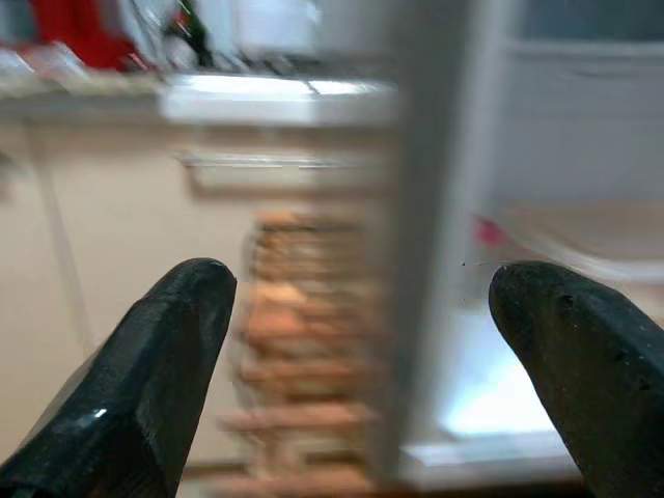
(1) the depth at pixel x=600, y=432?
[A] 39 millimetres
[B] 68 millimetres
Solution: B
(2) Looking at this photo, what's the depth of pixel x=196, y=175?
[A] 123 millimetres
[B] 57 millimetres
[C] 561 millimetres
[D] 262 millimetres
Solution: C
(3) Give the depth of pixel x=514, y=328 relative to the camera.
[A] 159 millimetres
[B] 92 millimetres
[C] 278 millimetres
Solution: B
(4) Let me know the depth of pixel x=197, y=384.
[A] 80 millimetres
[B] 144 millimetres
Solution: A
(5) Distance to pixel x=150, y=24 exceeds distance to pixel x=609, y=391 by how much?
[A] 801 millimetres
[B] 3188 millimetres
[C] 1598 millimetres
[D] 401 millimetres
Solution: A
(6) For this image, determine the depth of pixel x=631, y=374.
[A] 60 millimetres
[B] 101 millimetres
Solution: A
(7) What is the true 3D distance from pixel x=150, y=24 to pixel x=600, y=432?
[A] 3998 millimetres
[B] 2027 millimetres
[C] 7888 millimetres
[D] 1027 millimetres
Solution: D
